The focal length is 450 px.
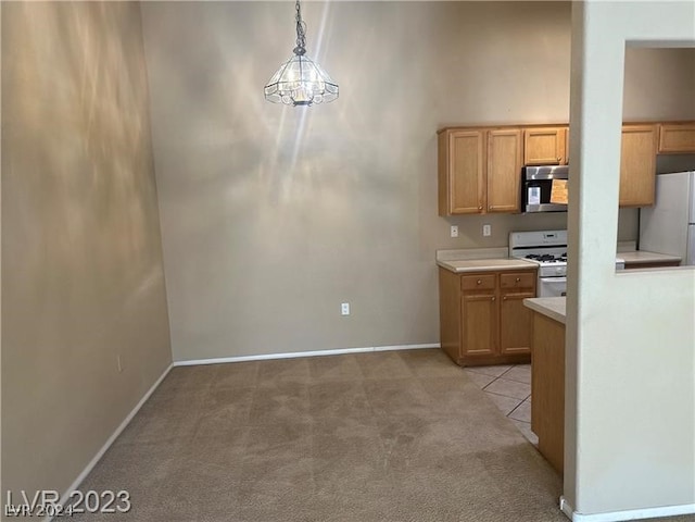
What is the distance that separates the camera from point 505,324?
4.09 m

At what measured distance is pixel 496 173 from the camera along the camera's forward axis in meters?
4.21

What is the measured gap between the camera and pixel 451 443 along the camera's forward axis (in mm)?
2801

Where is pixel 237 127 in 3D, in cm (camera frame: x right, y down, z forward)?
(-105, -127, 427)

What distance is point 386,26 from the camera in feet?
14.1

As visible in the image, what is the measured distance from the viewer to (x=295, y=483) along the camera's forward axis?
244 cm

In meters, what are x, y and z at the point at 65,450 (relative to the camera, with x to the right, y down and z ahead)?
(-1.51, 1.02, 2.40)

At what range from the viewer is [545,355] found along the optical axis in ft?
8.23

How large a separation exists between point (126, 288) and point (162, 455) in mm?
1267

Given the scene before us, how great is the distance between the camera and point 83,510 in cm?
230

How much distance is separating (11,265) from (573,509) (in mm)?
2814

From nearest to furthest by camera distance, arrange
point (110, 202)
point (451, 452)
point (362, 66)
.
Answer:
1. point (451, 452)
2. point (110, 202)
3. point (362, 66)

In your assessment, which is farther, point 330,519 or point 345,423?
point 345,423

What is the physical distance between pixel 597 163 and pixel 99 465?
3129mm

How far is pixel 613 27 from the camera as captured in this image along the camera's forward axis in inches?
70.5

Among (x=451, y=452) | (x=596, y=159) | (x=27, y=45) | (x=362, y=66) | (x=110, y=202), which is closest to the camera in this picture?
(x=596, y=159)

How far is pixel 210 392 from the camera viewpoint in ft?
12.3

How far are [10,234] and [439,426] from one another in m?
2.67

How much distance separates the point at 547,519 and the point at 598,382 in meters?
0.71

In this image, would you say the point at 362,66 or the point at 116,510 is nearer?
the point at 116,510

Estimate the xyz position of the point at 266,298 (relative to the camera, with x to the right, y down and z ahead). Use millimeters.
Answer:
(-811, 376, 4484)

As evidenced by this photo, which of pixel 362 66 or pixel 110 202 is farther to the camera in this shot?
pixel 362 66

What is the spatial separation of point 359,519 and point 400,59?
390 centimetres
